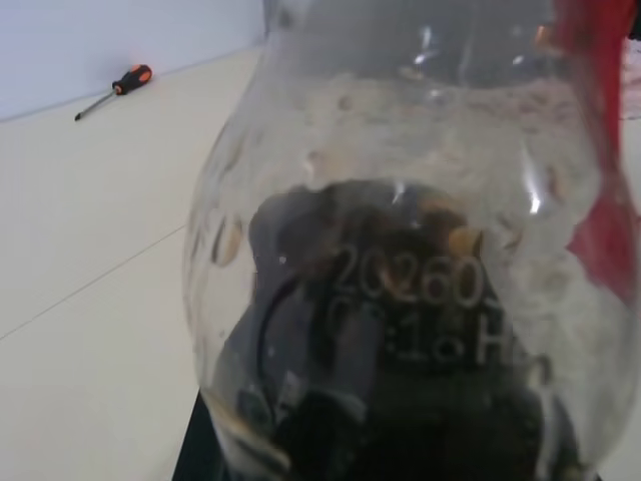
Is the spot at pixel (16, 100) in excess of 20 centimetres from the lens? Yes.
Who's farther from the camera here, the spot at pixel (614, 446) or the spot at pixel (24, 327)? The spot at pixel (24, 327) is deeper.
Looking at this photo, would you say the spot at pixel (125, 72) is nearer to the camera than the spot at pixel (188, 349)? No.
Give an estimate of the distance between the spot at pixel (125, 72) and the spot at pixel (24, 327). Roughly 50.5 centimetres in a straight line.
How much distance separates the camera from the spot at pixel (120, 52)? Close to 57.2 centimetres.
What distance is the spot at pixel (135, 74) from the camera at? Approximately 57.7 centimetres.
